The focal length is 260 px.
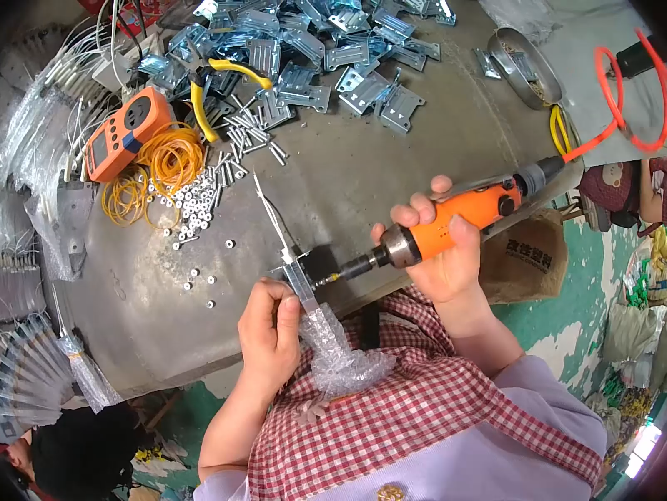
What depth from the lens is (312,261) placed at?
1.074 ft

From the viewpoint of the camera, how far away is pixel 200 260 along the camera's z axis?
270 mm

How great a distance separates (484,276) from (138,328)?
110.4cm

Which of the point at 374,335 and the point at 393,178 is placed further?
the point at 374,335

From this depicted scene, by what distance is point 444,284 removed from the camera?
0.755 feet

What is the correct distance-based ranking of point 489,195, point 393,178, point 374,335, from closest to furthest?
point 489,195 → point 393,178 → point 374,335

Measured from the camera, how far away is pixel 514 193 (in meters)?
0.184

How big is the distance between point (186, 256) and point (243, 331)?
0.411 ft

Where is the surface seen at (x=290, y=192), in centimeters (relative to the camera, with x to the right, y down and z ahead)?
(-4.7, -6.3, 27.1)

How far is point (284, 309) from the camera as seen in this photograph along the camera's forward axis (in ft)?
0.716

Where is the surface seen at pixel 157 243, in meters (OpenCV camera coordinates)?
(-0.221, -0.009, 0.266)

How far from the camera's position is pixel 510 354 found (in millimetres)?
256

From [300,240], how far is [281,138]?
4.70 inches

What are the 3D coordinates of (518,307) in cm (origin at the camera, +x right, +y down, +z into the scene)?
(101.2, 30.9, 110.4)

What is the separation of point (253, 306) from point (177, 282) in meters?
0.134

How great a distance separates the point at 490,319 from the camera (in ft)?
0.823

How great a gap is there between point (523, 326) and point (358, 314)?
55.68 inches

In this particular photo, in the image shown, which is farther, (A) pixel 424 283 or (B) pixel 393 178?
(B) pixel 393 178

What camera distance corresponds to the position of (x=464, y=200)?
0.194m

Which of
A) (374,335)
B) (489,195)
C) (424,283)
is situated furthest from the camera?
(374,335)

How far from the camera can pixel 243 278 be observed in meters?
0.273

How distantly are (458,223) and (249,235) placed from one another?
0.694 feet
